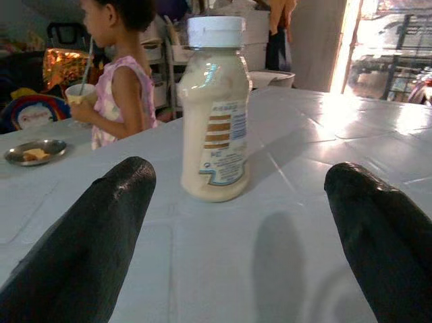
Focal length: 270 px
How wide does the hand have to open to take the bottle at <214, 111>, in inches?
1.9 inches

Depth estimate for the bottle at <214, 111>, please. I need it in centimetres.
19.2 centimetres

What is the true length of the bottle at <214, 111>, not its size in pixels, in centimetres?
13.7 centimetres

